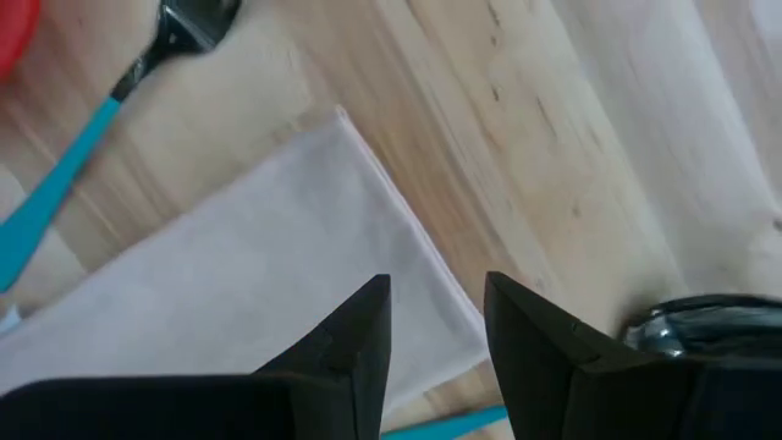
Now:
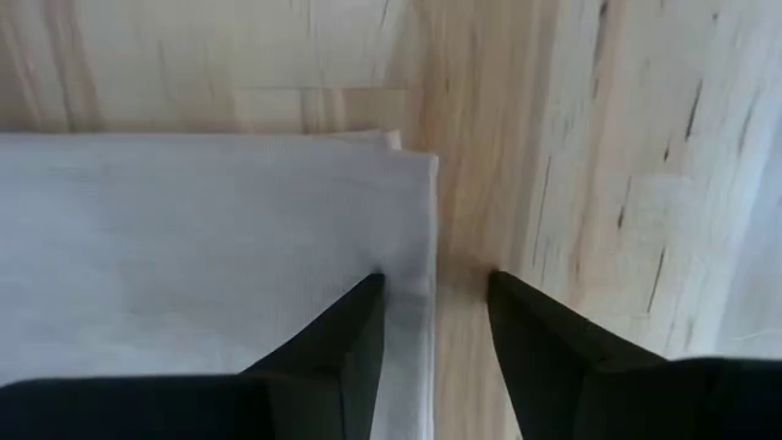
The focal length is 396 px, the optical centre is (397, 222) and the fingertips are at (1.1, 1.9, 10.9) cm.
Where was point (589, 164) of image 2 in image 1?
[456, 76]
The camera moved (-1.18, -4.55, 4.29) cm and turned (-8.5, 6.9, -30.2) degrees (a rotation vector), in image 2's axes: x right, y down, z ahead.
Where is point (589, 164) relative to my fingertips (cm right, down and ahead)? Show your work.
In image 1: (456, 76)
Lens distortion: small
Corrected for the turn = (456, 76) rotated by (8.5, -6.9, 30.2) degrees = (495, 52)
Parallax in y = 52 − 164 = -112 px
Pixels from centre = 52 − 222 = -170 px
Depth = (focal length × move down − pixels from centre × move ahead) / parallax = (396 × (-4.55) − (-170) × 4.29) / (-112) = (-1801.8 − (-729.3)) / (-112) = -1072.5 / (-112) = 9.6 cm
Right of the camera = (x − centre x) × depth / focal length = (589 − 397) × 9.6 / 396 = 4.7 cm
Down from the camera = (y − centre y) × depth / focal length = (164 − 222) × 9.6 / 396 = -1.4 cm
From the fingertips = (right, down, depth) − fingertips = (4.7, -1.4, 9.6) − (1.1, 1.9, 10.9) = (3.6, -3.3, -1.3) cm
Between the fingers? no
